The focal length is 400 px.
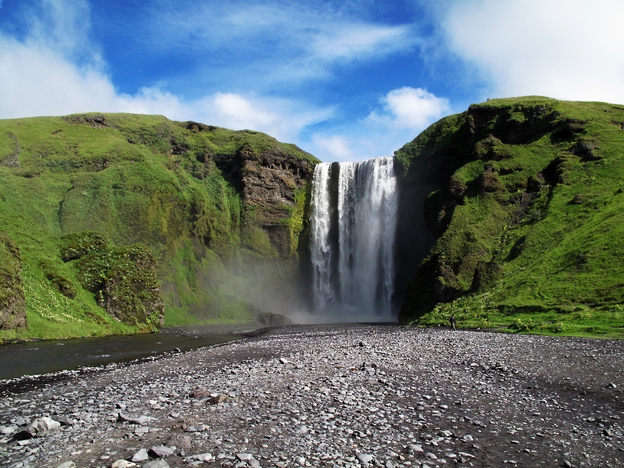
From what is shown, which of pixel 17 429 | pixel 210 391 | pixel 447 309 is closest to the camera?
pixel 17 429

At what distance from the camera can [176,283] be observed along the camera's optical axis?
177ft

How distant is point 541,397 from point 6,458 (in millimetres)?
12650

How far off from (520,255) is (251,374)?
104ft

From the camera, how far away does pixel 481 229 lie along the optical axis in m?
44.3

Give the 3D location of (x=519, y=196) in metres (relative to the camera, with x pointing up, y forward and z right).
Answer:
(4.33, 46.88, 24.06)

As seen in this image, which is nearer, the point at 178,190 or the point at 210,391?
the point at 210,391

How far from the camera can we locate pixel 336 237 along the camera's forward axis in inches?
2827

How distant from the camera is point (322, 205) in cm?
7425

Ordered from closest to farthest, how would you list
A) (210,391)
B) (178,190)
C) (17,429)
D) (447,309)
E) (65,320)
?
1. (17,429)
2. (210,391)
3. (65,320)
4. (447,309)
5. (178,190)

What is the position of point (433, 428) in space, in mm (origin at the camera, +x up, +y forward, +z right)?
(-4308, 8984, 2706)

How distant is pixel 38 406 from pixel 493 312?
95.1 ft

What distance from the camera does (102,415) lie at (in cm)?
1003

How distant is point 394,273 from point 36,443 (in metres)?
59.1

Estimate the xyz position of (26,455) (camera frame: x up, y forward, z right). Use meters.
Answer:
(-4.08, 7.44, -5.25)

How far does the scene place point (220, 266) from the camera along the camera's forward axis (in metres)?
65.2

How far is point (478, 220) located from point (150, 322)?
120 ft

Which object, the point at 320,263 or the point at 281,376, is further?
the point at 320,263

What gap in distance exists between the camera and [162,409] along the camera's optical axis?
34.4 feet

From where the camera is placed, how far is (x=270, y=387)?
12766 millimetres

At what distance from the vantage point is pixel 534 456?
7453mm

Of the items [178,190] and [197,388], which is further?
[178,190]

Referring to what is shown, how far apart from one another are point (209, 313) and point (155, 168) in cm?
2646
